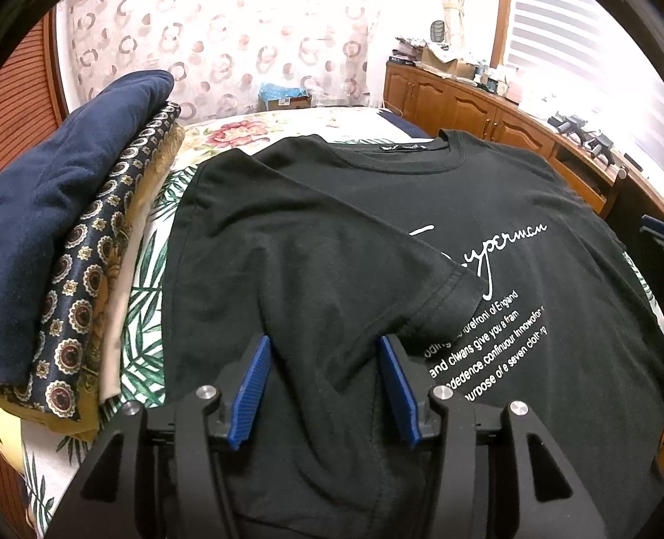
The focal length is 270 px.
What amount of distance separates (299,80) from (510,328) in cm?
200.8

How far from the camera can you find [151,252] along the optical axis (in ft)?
0.512

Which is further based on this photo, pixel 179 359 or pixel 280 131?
pixel 280 131

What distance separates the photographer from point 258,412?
0.093 meters

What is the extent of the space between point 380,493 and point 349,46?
2180 millimetres

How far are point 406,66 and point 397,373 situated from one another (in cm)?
211.2

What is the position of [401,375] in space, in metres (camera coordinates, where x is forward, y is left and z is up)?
(0.086, -0.024, -0.037)

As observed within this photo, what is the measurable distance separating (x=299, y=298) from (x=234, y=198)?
0.293 feet

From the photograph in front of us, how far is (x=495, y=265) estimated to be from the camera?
0.160m

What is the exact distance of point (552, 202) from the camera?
228 millimetres

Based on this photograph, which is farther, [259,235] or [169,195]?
[169,195]

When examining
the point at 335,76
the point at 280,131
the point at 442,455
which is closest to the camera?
the point at 442,455

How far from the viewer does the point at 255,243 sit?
0.149 metres

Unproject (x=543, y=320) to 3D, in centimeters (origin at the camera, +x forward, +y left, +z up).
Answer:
(13.1, -13.6, -3.3)

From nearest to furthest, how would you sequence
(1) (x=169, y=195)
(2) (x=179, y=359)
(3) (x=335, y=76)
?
(2) (x=179, y=359) < (1) (x=169, y=195) < (3) (x=335, y=76)

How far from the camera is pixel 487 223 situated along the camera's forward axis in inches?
7.45

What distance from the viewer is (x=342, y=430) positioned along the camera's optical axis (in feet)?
0.301

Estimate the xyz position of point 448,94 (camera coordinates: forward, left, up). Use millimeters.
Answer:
(1267, -712, 1068)

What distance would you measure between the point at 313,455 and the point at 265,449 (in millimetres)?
18

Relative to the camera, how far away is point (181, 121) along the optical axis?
4.737 feet

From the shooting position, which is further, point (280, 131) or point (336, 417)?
point (280, 131)

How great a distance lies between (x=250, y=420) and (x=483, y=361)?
0.113 m

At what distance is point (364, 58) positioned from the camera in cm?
154.4
